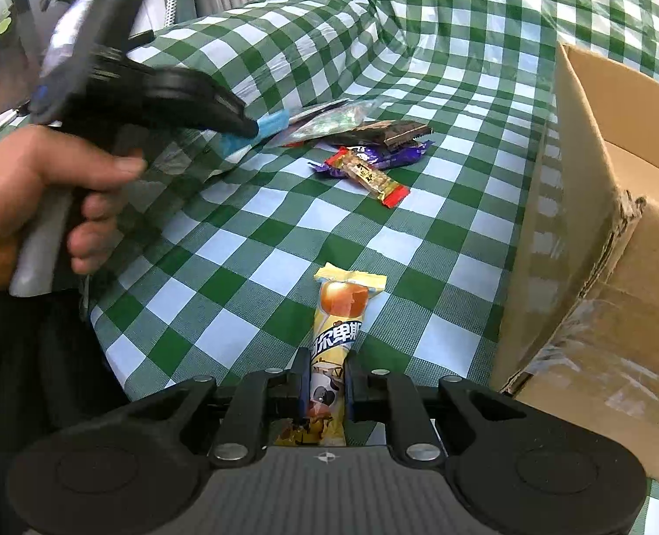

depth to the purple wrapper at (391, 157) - 287 mm
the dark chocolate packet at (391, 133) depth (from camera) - 264 mm
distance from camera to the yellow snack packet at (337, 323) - 140 mm
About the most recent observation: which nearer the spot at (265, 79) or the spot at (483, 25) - the spot at (265, 79)
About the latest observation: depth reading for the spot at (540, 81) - 387 mm
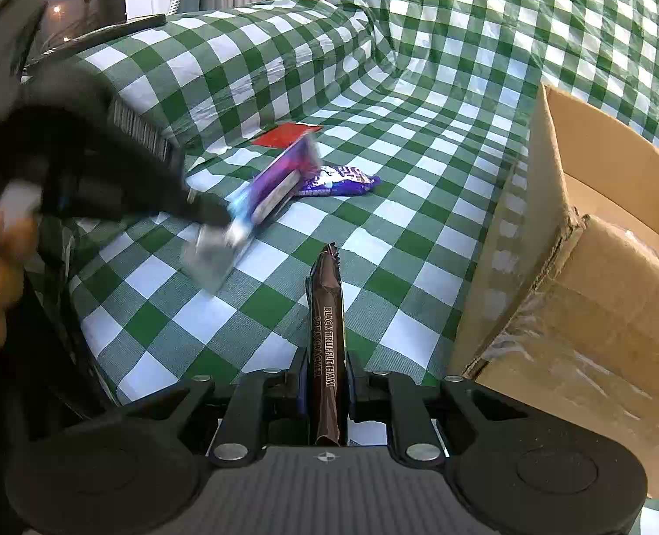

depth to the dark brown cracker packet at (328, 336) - 135 mm
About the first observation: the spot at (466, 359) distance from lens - 164 mm
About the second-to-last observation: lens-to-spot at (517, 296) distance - 153 mm
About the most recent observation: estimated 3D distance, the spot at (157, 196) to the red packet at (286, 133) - 291 mm
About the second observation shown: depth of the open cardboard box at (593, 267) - 81 mm
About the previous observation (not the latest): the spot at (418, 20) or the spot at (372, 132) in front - the spot at (372, 132)
